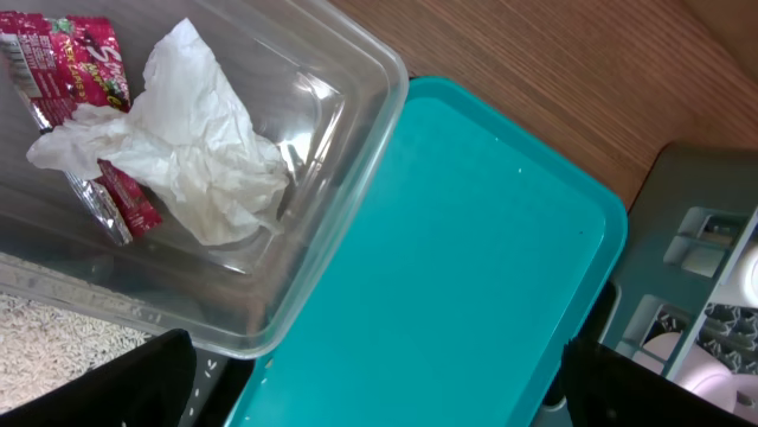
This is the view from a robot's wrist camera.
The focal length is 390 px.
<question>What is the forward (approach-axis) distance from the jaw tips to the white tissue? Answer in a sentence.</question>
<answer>It's 6.5 inches.</answer>
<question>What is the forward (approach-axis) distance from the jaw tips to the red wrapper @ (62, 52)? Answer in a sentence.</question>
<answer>It's 6.6 inches.</answer>
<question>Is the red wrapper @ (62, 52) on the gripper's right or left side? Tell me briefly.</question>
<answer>Left, I think.</answer>
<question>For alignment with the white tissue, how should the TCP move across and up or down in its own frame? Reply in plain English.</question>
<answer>4.8 inches to the left and 0.2 inches up in the gripper's frame.</answer>
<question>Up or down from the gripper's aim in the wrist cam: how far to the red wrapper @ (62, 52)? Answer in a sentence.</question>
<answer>Moving 2.3 inches up aligns it.</answer>
